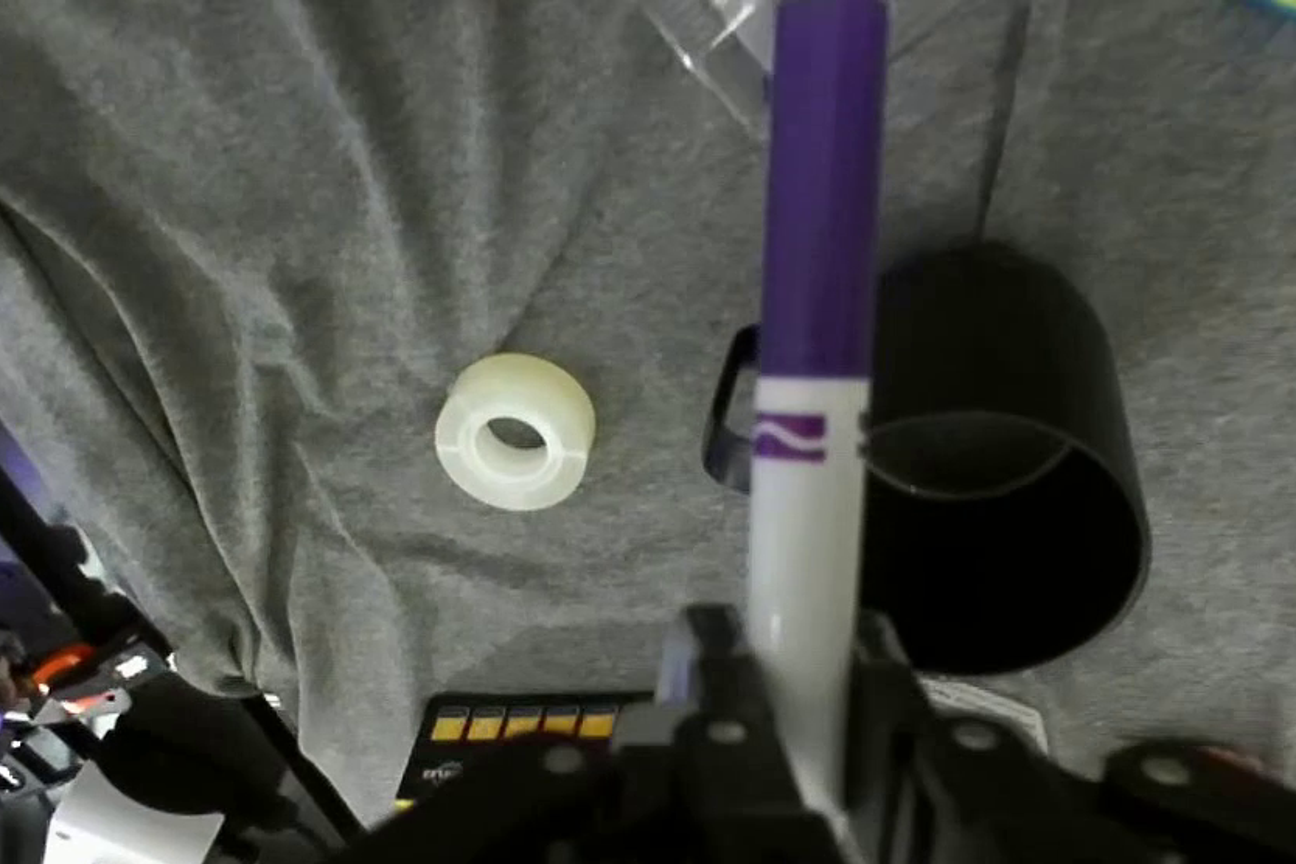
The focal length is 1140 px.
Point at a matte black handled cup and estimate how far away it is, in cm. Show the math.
Position in the image: (1004, 515)
Opposite edges: (1001, 672), (1018, 253)
Apparent size = √((1018 − 1001)² + (672 − 253)²) = 419 px
Physical size ≈ 12.0 cm
Depth = focal length × physical size / apparent size = 1140 × 12.0 / 419 = 32.6 cm
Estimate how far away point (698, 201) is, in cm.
34.4
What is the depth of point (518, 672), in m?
0.49
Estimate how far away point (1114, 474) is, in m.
0.25
